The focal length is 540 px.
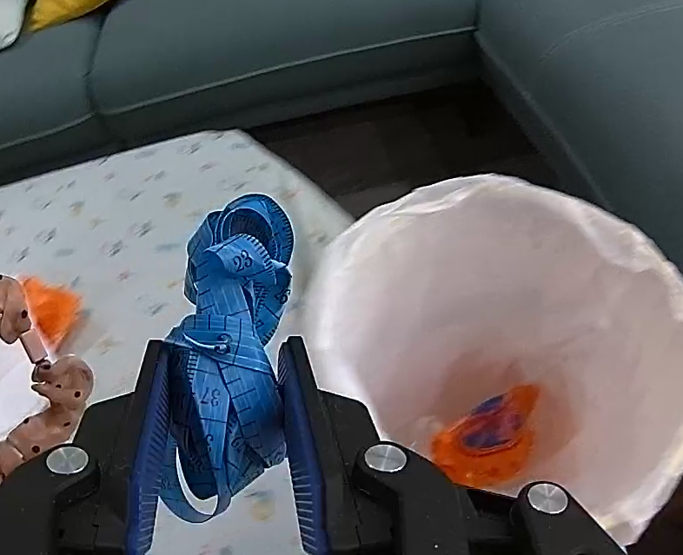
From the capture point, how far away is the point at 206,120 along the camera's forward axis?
874 millimetres

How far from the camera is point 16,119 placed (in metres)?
0.778

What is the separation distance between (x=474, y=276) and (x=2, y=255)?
0.413 metres

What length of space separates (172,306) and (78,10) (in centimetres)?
83.7

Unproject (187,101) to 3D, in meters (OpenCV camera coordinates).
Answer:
(-0.248, -0.290, 0.828)

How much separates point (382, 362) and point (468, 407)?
114mm

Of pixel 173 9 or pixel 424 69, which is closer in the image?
pixel 173 9

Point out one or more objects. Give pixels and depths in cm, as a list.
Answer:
- orange wrapper [485,427]: 47.1 cm
- tangled blue measuring tape [233,327]: 11.5 cm

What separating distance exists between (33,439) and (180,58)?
77.8 cm

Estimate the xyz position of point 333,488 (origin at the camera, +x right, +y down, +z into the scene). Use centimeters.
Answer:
(0.0, 3.3, 7.9)

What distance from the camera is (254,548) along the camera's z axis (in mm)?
262

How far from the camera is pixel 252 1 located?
80.5cm

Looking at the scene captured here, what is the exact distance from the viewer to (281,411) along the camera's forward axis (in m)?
0.112

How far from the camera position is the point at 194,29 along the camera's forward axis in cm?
78.9

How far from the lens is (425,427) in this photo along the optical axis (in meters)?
0.477

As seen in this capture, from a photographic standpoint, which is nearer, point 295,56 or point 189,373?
point 189,373

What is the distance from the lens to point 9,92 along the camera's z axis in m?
0.770

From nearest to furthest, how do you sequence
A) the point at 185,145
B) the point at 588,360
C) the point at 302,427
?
the point at 302,427 → the point at 588,360 → the point at 185,145
